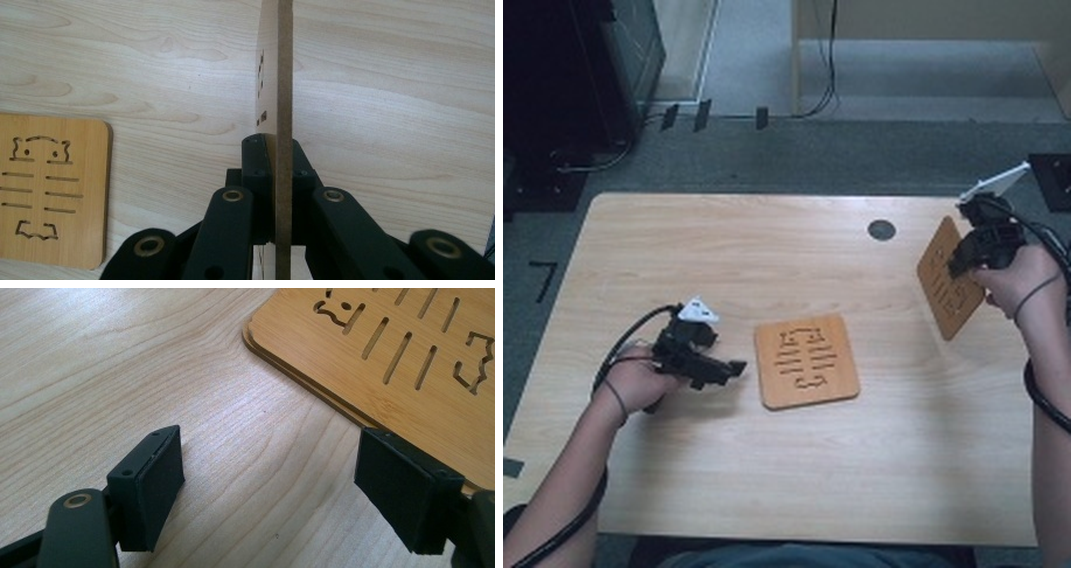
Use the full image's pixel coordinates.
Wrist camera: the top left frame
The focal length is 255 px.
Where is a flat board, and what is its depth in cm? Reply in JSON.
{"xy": [52, 187], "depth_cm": 23.9}
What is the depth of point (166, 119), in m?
0.23
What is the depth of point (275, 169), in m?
0.07
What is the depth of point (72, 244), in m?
0.23
